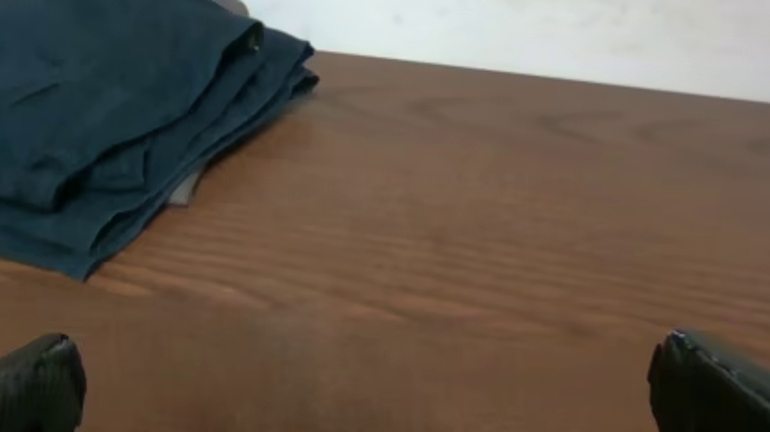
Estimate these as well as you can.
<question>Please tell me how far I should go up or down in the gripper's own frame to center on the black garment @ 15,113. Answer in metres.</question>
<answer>0.067 down</answer>
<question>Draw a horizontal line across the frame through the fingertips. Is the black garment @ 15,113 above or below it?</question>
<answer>Above</answer>
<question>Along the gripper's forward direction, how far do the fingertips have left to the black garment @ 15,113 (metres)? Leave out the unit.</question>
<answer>0.268</answer>
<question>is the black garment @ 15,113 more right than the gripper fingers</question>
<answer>No</answer>
